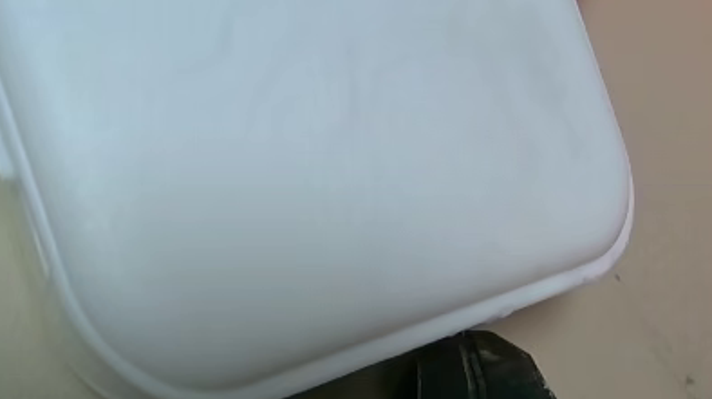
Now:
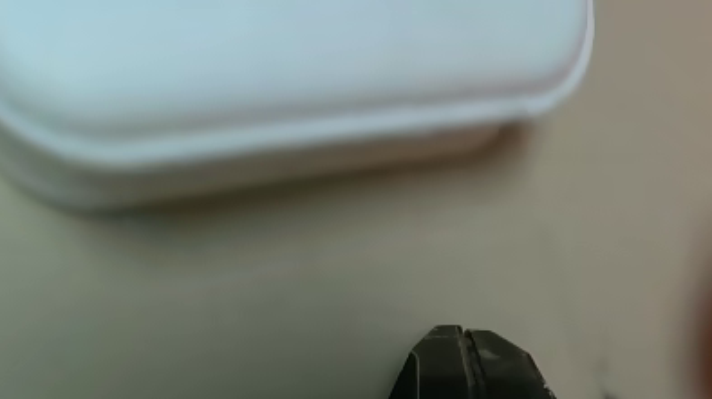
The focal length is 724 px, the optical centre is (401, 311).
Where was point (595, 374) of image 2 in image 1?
[682, 382]
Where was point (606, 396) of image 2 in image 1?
out of view
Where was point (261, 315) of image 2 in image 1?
out of view
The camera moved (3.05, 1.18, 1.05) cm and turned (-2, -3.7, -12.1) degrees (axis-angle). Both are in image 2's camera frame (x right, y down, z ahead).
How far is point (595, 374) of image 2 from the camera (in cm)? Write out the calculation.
Match in image 1: (682, 382)
Lens distortion: small
Without the rotation = (682, 382) rotated by (2, 3.7, 12.1) degrees = (716, 422)
Parallax in x = 716 - 595 = 121 px
Pixels from centre = 716 - 401 = 315 px
Depth = (focal length * move right - pixels from centre * move ahead) / parallax = (724 * 3.05 - 315 * 1.05) / 121 = (2208.2 - 330.75) / 121 = 1877.45 / 121 = 15.5 cm
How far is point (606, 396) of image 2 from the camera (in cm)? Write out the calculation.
Match in image 1: out of view, so can't triangulate
Depth by eye ~ 15.3 cm
